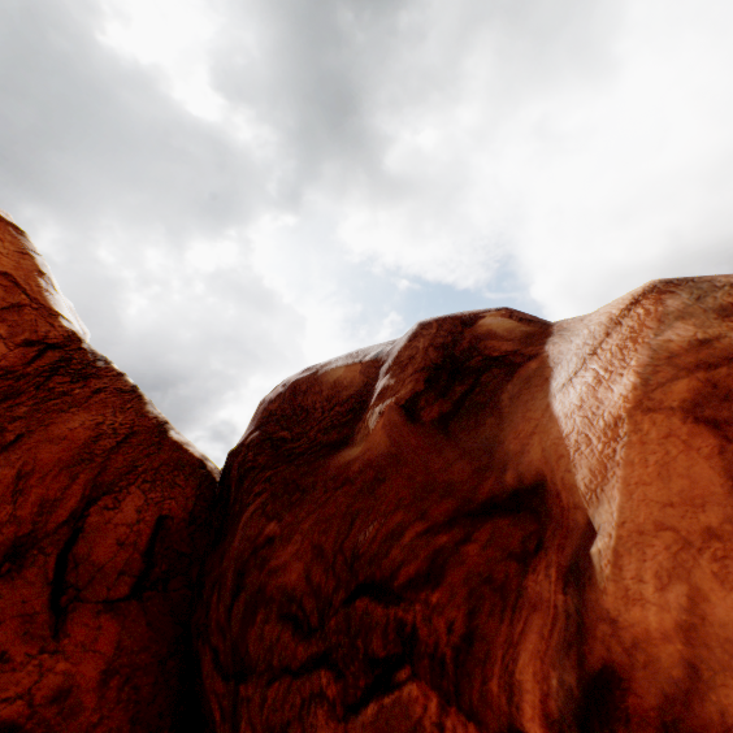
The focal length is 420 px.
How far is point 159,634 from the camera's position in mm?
9883

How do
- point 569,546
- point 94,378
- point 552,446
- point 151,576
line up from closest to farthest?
point 569,546 < point 552,446 < point 151,576 < point 94,378

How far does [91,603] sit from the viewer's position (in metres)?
9.04

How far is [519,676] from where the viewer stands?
3.79 metres

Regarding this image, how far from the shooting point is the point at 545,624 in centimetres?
397

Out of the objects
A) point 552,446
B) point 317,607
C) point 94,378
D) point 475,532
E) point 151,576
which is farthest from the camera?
point 94,378

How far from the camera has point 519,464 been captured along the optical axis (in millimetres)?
5617

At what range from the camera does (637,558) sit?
11.3 ft

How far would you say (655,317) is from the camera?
4717 mm

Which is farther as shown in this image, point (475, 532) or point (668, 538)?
point (475, 532)

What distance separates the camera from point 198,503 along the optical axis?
11.7 meters

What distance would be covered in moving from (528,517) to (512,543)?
0.41 m

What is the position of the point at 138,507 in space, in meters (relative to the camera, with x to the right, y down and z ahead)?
(-5.72, 3.57, 10.57)

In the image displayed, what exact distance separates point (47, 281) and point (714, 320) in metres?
14.7

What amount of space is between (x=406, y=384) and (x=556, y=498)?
3.99m

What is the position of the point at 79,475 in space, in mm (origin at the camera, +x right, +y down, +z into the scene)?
(-6743, 2579, 9936)

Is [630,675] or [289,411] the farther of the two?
[289,411]

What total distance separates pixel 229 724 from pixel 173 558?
4690 mm

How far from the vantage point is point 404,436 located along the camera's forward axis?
24.4ft

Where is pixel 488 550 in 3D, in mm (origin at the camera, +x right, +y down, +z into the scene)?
(1544, 2338, 5227)

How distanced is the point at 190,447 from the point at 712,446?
1289 cm

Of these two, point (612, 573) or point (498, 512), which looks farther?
point (498, 512)

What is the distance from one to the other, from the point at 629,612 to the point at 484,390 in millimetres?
4293
